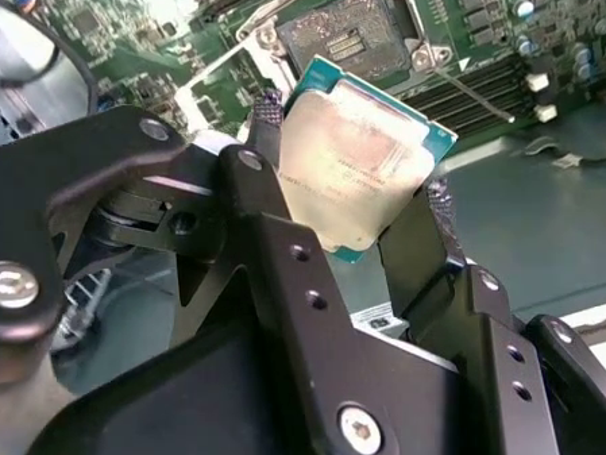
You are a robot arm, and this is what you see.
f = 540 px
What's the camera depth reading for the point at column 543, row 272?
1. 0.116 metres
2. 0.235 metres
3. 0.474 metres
2
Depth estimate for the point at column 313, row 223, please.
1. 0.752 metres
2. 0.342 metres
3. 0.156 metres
3
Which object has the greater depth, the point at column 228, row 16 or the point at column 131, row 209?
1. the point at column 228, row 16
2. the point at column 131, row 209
1
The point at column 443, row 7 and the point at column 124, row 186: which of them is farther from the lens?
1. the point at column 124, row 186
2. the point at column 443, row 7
2
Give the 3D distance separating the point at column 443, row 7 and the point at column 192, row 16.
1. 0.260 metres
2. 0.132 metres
2
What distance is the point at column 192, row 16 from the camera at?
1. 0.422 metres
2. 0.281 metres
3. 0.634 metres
2
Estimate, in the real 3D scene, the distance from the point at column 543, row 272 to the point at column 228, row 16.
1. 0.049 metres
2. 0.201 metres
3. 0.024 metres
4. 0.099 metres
2
